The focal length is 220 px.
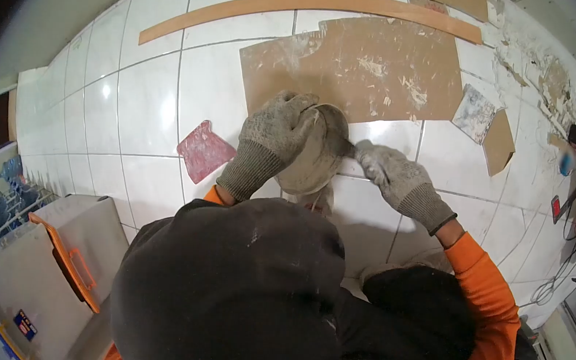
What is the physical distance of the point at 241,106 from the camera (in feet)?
1.598

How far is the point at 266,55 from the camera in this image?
434mm

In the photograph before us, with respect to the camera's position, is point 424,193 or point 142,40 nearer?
point 424,193

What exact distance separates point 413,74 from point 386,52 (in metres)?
0.073

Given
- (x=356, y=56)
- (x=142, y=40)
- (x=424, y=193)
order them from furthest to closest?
(x=142, y=40)
(x=356, y=56)
(x=424, y=193)

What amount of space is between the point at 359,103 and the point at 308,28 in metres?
0.203

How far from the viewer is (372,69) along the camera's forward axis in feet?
1.303

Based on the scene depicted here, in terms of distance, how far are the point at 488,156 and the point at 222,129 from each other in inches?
26.11

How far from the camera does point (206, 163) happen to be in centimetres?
55.5

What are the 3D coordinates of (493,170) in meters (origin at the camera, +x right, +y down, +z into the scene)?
(0.521, -0.041, 0.391)

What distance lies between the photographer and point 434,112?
395mm

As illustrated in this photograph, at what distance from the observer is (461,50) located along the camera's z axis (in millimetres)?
330

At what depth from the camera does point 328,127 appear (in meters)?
0.438

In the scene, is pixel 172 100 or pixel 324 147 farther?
pixel 172 100

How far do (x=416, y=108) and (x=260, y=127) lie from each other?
13.15 inches

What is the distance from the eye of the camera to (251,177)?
29.5cm

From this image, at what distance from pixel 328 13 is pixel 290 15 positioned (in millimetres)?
82

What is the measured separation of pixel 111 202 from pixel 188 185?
16.09 inches

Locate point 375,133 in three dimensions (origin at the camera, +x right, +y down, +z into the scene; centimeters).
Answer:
(72.2, -40.0, 174.0)

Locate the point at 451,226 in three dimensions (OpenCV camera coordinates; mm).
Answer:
(256, 67, 279)

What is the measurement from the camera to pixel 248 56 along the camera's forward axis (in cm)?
44.2

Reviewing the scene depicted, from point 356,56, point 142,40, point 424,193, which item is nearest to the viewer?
point 424,193
